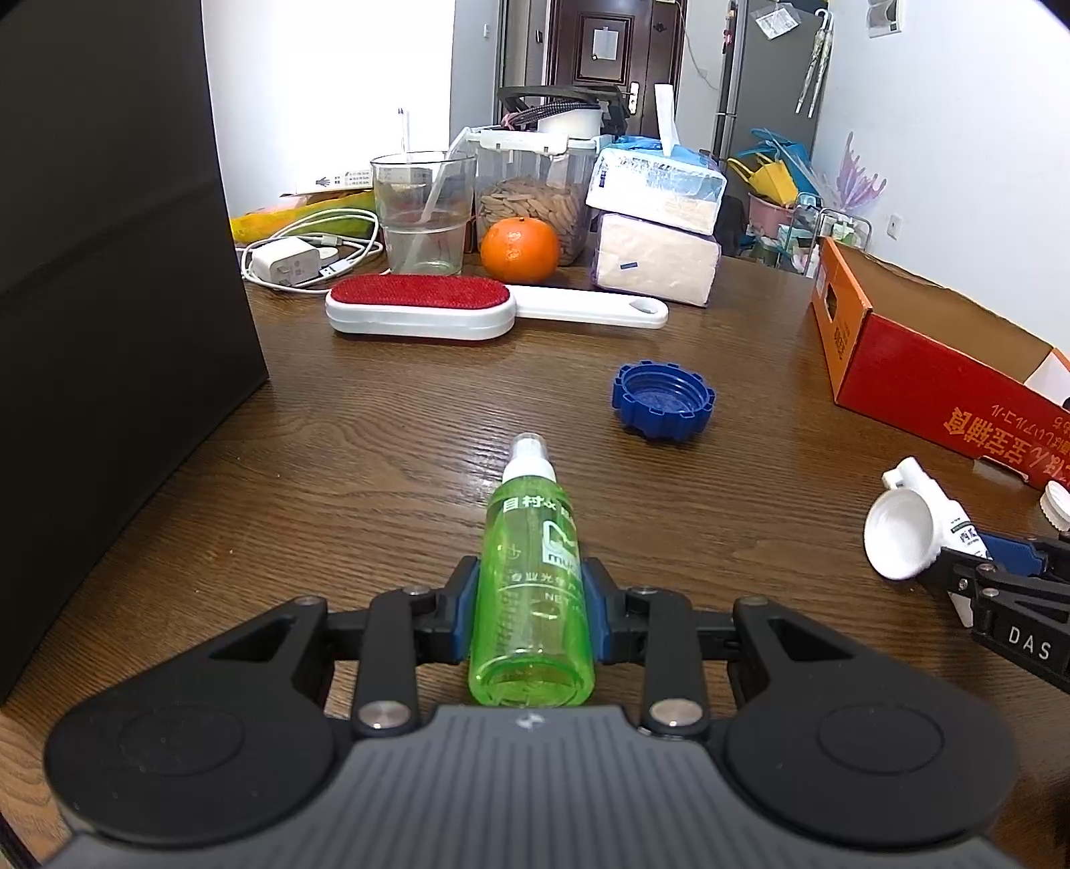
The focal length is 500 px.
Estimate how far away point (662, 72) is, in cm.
341.2
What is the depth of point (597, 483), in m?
0.228
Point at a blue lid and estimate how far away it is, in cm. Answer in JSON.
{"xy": [677, 408], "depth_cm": 26.2}
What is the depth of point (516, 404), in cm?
27.2
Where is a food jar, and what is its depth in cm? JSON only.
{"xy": [525, 173], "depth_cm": 39.4}
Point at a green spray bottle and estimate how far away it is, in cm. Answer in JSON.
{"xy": [533, 656], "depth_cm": 10.3}
